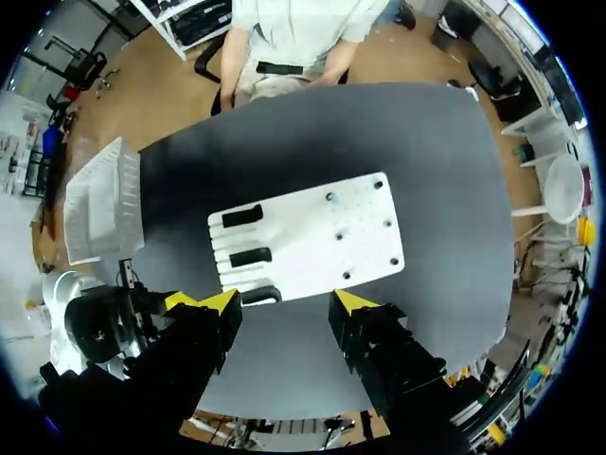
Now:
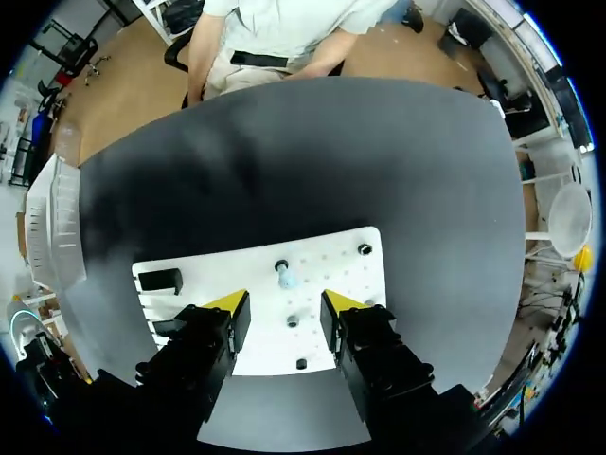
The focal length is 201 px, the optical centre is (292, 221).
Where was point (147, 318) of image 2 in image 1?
[216, 260]
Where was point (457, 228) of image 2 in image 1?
[442, 177]
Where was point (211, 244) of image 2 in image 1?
[281, 190]
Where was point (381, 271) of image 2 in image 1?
[393, 200]
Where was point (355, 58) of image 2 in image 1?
[357, 62]
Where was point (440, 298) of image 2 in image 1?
[439, 225]
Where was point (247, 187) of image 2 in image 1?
[303, 153]
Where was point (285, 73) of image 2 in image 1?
[304, 80]
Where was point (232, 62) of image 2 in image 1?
[257, 71]
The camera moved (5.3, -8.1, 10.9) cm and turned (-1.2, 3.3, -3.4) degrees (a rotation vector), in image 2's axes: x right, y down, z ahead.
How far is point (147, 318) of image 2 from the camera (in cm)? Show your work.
Match in image 1: (216, 260)
Lens distortion: too large to triangulate
Estimated depth ~ 19.3 cm
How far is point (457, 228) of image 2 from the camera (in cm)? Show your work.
Match in image 1: (442, 177)
Lens distortion: too large to triangulate
Estimated depth ~ 19.0 cm
